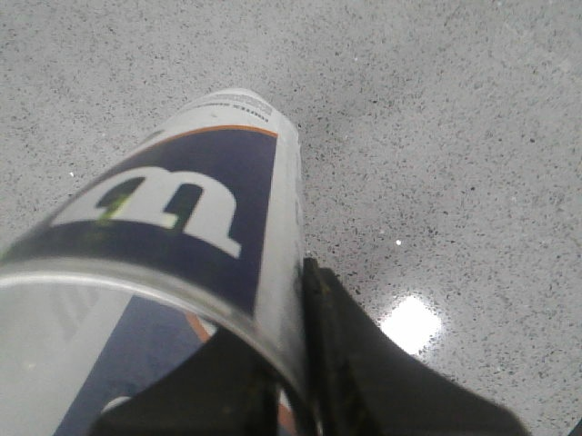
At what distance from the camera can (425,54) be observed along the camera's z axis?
34.8 cm

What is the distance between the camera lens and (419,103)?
34.0 cm

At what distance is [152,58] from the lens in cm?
36.0

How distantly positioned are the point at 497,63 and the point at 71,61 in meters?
0.336

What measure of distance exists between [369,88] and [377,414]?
0.311 metres

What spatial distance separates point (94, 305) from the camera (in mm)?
132

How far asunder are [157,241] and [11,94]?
1.149 feet

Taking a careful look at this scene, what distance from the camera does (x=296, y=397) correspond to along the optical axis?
0.283ft

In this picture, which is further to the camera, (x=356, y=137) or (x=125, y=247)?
(x=356, y=137)

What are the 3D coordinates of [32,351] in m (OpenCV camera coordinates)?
(-0.070, 0.041, 0.121)

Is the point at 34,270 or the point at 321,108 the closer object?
the point at 34,270

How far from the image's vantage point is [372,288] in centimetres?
31.3

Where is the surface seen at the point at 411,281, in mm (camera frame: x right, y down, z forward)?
(84, 58, 313)

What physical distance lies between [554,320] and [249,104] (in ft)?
0.852

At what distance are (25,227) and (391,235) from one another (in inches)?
10.65

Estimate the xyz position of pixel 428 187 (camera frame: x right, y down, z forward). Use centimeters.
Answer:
(10.0, -0.7, 32.6)

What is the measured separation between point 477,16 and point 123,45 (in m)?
0.283

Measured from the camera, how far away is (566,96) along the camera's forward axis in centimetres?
33.5

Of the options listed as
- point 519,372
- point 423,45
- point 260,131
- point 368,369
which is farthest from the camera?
point 423,45

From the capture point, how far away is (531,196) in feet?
1.052

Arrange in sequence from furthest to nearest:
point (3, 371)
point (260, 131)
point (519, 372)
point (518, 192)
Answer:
point (518, 192)
point (519, 372)
point (260, 131)
point (3, 371)

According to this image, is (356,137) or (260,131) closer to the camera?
(260,131)

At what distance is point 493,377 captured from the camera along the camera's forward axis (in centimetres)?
29.7
